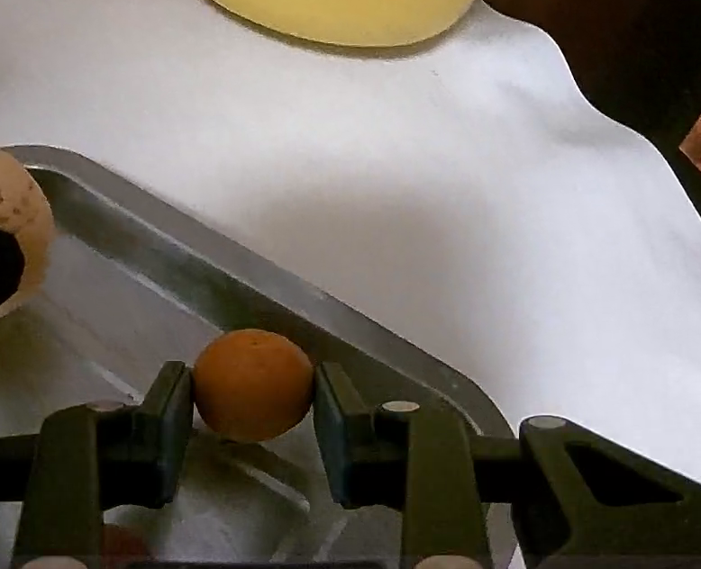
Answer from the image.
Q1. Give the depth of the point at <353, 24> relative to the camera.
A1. 28 centimetres

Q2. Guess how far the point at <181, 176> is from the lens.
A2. 24 centimetres

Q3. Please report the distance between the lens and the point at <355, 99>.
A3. 30 centimetres

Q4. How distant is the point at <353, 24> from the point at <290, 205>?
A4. 10 centimetres

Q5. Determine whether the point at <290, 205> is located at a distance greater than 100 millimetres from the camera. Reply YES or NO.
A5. YES

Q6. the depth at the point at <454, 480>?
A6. 8 centimetres

